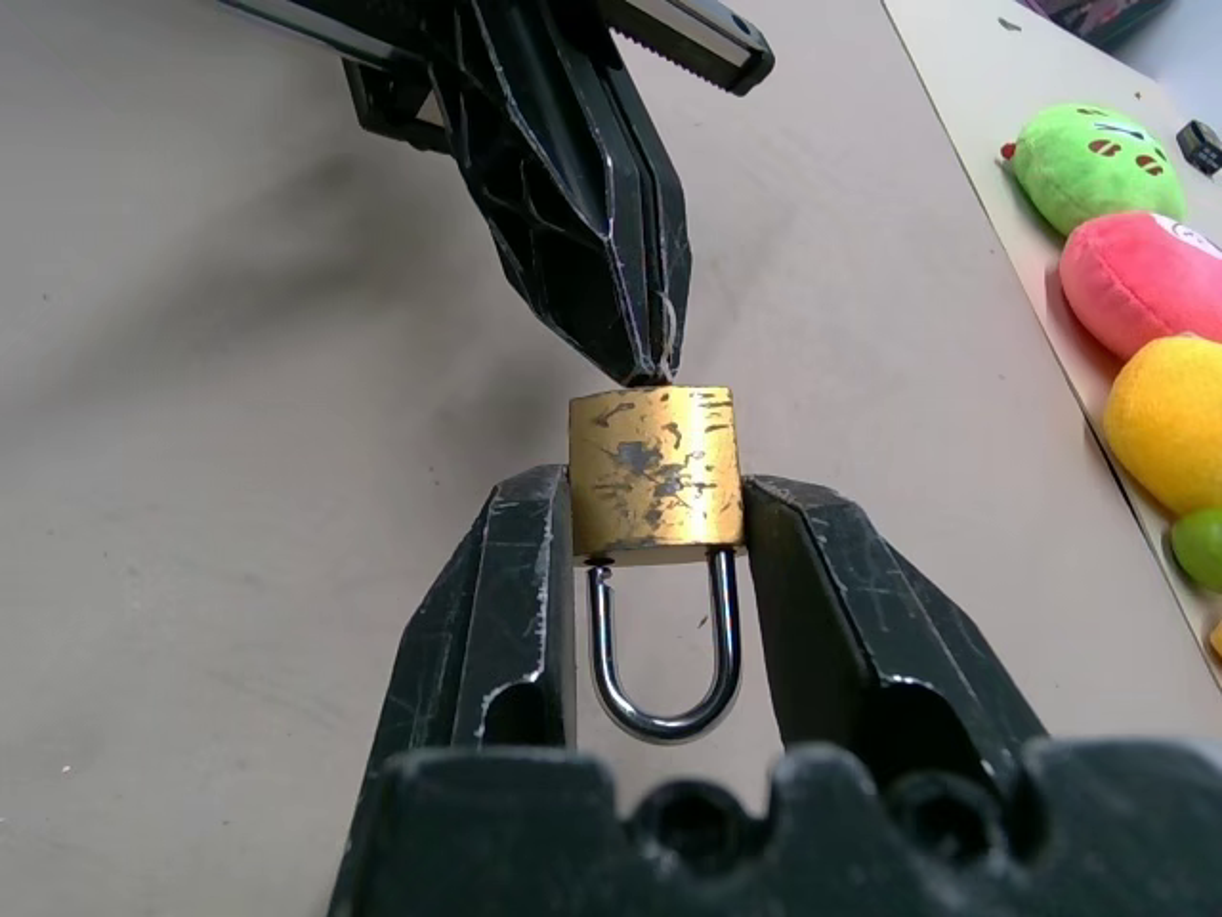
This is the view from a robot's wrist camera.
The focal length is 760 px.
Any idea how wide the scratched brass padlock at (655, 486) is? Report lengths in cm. Around 2.1 cm.
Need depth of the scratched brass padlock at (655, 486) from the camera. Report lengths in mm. Around 106 mm.
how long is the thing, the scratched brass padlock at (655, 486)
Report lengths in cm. Around 4.9 cm.
